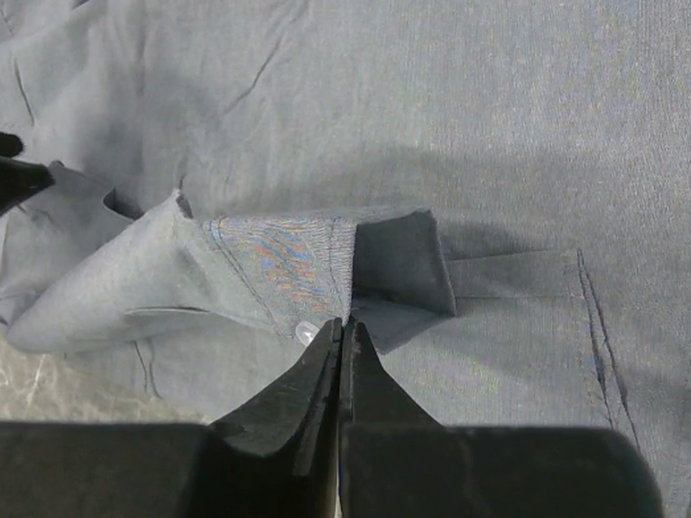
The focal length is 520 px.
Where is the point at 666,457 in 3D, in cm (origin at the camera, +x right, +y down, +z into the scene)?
(11.0, 6.8, 17.1)

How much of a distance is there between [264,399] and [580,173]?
14.9 cm

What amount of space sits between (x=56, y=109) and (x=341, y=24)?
0.276m

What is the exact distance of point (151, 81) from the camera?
13.24 inches

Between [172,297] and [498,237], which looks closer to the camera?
[498,237]

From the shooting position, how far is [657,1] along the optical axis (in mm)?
169

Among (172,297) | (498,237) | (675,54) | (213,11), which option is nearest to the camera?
(675,54)

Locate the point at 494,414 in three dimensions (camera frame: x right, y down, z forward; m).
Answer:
(0.061, 0.063, 0.208)

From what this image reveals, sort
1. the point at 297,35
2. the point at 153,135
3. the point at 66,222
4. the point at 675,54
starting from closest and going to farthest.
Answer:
1. the point at 675,54
2. the point at 297,35
3. the point at 153,135
4. the point at 66,222

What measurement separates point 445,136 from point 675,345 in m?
0.116

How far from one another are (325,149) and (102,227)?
184 millimetres

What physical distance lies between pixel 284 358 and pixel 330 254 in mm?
133

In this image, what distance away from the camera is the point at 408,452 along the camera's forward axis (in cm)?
3.2

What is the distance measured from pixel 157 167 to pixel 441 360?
0.710 feet

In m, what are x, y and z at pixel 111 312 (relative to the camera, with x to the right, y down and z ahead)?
(-0.119, 0.027, 0.268)

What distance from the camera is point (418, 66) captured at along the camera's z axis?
0.223 m

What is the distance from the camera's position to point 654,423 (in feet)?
0.568

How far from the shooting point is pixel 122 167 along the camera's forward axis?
35.6 centimetres

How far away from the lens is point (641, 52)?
0.565 feet

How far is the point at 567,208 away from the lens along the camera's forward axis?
0.189 meters

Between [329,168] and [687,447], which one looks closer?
[687,447]

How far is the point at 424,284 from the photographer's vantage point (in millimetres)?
199

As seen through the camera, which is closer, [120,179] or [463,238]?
[463,238]
